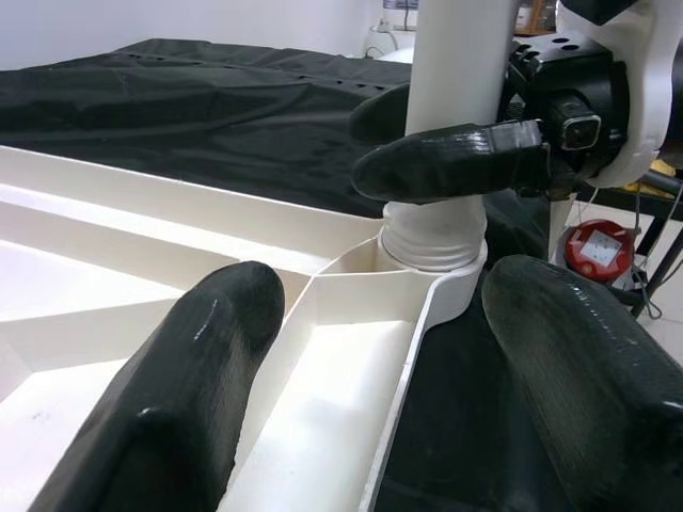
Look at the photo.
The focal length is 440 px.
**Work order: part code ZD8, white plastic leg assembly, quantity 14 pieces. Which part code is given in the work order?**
The part code given is ZD8.

**Depth of point (215, 58) from the viewer? Measure in centimeters. Use a full sentence.**
In this image, the depth of point (215, 58) is roughly 51.2 cm.

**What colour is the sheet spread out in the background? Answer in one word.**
Black

**In the actual world, point (6, 233) is how far from the tabletop at (245, 117)? Measure in centimeters. Use a full sentence.**
A string stretched from point (6, 233) to the tabletop at (245, 117) would measure 18.2 cm.

**Nearer to camera: the tabletop at (245, 117), or the leg at (454, 76)? Use a full sentence.**
Comparing the tabletop at (245, 117) with the leg at (454, 76), the nearer to the camera is the leg.

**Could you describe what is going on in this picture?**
A robot gripper with black fingers is holding a white cylindrical post upright at the corner of a white plastic piece with raised ribs. Another pair of dark fingers is in the foreground, and a black sheet is spread out behind the white piece.

**What distance separates the corner socket at (433, 240) from the leg at (454, 76)? Measure in centimeters. Use a full sentence.**
The corner socket at (433, 240) and the leg at (454, 76) are 6.5 cm apart.

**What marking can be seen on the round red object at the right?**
A pale label with print

